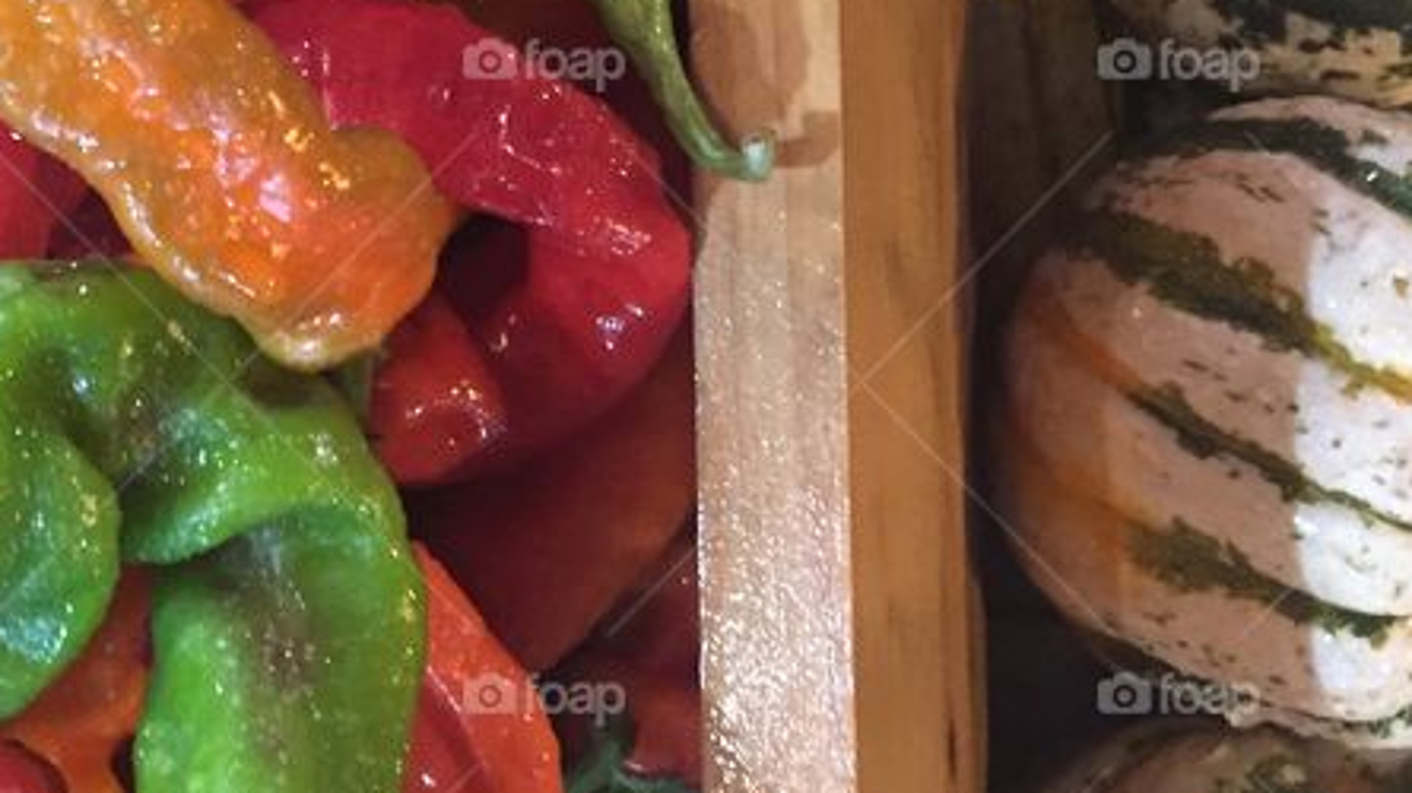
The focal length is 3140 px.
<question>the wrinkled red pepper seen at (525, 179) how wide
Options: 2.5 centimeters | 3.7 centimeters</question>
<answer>3.7 centimeters</answer>
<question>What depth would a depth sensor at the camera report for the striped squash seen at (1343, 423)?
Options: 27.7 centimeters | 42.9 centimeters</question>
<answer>42.9 centimeters</answer>
